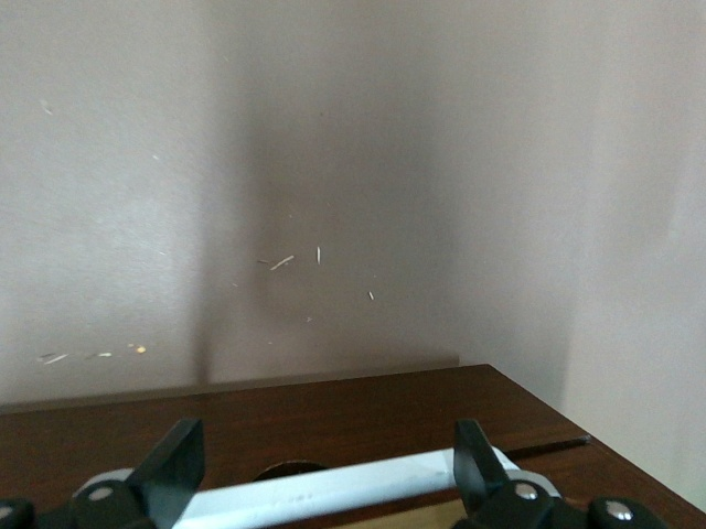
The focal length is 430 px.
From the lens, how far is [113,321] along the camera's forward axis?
252 mm

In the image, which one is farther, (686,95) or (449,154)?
(686,95)

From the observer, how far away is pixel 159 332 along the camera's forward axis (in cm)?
26.1

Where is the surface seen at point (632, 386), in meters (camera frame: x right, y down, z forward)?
(0.254, 0.108, 0.389)

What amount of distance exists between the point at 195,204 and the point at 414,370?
192 millimetres

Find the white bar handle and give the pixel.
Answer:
(321, 492)

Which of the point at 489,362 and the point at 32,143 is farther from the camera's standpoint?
the point at 489,362

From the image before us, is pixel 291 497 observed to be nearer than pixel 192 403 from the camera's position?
Yes

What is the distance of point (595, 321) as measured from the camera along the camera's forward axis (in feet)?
1.19

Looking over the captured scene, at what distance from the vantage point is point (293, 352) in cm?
28.9

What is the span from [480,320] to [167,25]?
0.28 metres

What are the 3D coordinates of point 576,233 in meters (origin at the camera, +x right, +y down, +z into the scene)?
(0.175, -0.029, 0.339)

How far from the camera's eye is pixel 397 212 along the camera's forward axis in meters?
0.29

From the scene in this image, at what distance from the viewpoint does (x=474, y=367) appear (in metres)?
0.33

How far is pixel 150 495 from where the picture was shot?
0.11 meters

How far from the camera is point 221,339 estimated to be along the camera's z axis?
0.896 ft

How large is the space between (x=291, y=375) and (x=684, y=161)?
36.6 cm

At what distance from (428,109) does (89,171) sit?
20.9 cm
